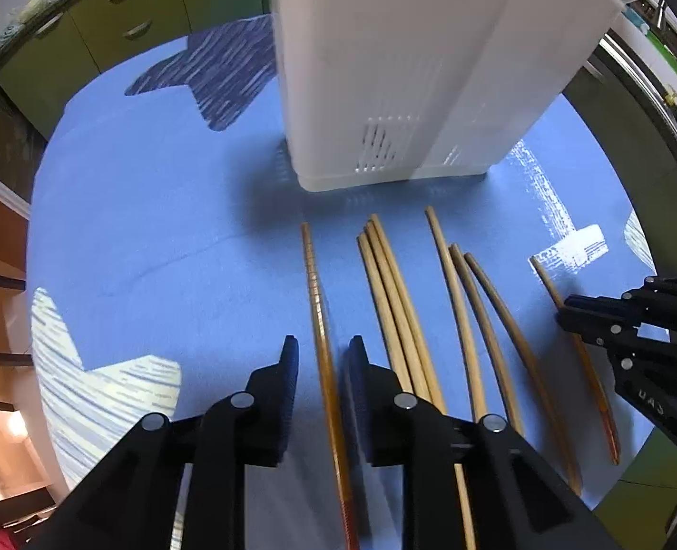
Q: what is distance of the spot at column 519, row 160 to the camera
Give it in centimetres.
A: 18.8
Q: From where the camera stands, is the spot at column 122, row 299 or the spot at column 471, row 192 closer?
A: spot at column 122, row 299
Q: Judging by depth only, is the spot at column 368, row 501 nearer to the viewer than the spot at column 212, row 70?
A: yes
